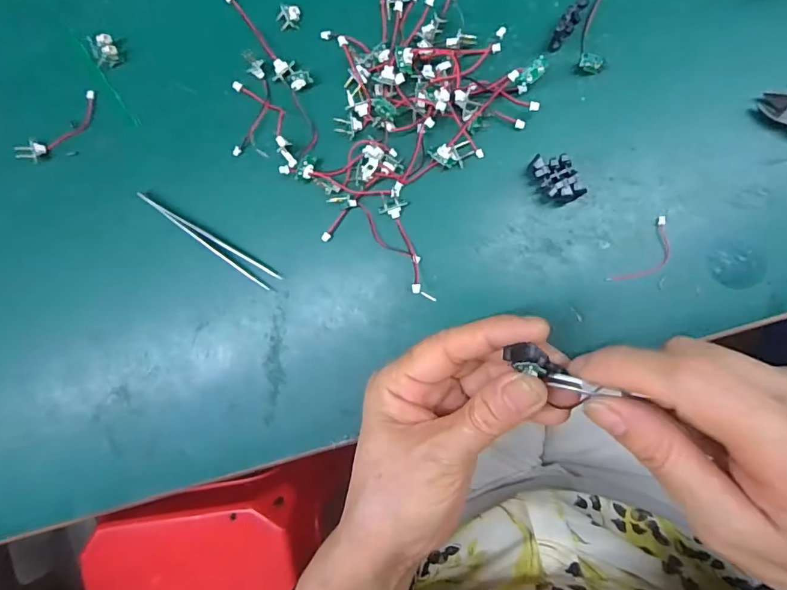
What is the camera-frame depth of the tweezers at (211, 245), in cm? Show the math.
Opposite edges: (140, 192), (276, 279)
Physical size parallel to the image plane ≈ 9.8 cm
Apparent size = sqrt((276 - 140)^2 + (279 - 192)^2) = 161 px
Focal length ≈ 480 px
Distance from the camera = focal length * physical size / apparent size = 480 * 9.8 / 161 = 29.2 cm
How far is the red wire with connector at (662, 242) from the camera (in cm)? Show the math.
Opposite edges: (664, 215), (612, 281)
Physical size parallel to the image plane ≈ 4.5 cm
Apparent size = sqrt((664 - 612)^2 + (281 - 215)^2) = 84 px
Distance from the camera = focal length * physical size / apparent size = 480 * 4.5 / 84 = 25.7 cm
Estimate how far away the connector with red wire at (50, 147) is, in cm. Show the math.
Opposite edges: (17, 159), (97, 96)
Physical size parallel to the image plane ≈ 6.5 cm
Apparent size = sqrt((97 - 17)^2 + (159 - 96)^2) = 102 px
Distance from the camera = focal length * physical size / apparent size = 480 * 6.5 / 102 = 30.6 cm
